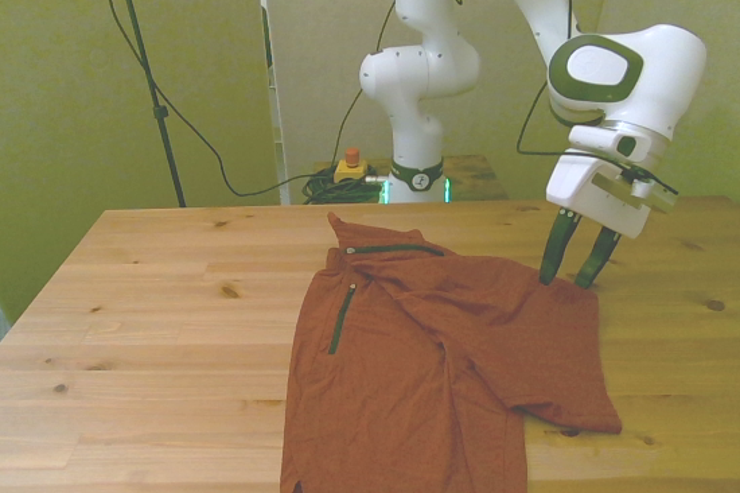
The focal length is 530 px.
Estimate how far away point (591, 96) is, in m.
0.667
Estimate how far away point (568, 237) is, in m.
0.671
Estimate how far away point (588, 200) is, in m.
0.653
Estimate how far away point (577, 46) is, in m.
0.666
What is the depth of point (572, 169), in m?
0.636
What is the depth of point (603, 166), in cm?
64.3
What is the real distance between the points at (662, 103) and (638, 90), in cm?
3.1
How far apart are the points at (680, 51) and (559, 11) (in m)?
0.207
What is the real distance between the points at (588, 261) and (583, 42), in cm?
29.3
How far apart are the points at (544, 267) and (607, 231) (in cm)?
11.8
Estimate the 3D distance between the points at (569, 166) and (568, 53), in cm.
15.3
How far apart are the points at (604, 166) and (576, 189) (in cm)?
5.2
